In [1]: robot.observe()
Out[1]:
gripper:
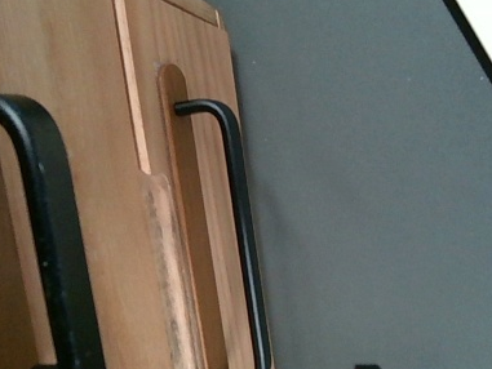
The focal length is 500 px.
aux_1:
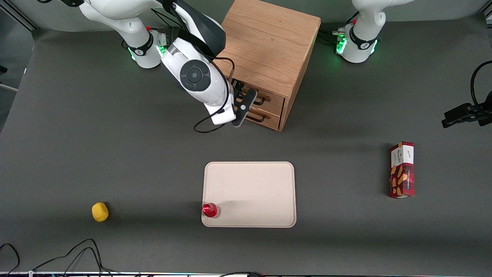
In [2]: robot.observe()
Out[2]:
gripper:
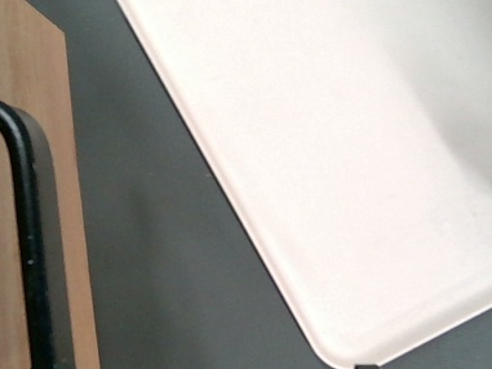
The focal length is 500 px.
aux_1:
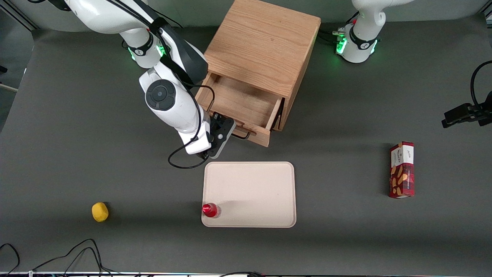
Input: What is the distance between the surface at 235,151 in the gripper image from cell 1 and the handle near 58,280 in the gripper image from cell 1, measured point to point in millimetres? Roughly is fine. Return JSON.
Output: {"result_mm": 150}
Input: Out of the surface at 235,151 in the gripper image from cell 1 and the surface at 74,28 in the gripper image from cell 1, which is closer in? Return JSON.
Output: {"result": "surface at 74,28 in the gripper image from cell 1"}
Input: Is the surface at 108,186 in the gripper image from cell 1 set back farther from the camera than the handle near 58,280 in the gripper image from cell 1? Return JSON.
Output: {"result": true}
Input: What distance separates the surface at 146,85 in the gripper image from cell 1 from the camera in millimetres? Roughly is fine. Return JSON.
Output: {"result_mm": 245}
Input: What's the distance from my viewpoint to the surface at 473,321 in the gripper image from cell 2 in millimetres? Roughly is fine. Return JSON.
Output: {"result_mm": 376}
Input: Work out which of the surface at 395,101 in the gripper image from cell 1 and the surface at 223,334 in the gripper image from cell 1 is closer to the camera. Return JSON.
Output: {"result": "surface at 223,334 in the gripper image from cell 1"}
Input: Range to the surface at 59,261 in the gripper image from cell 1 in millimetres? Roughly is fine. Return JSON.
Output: {"result_mm": 126}
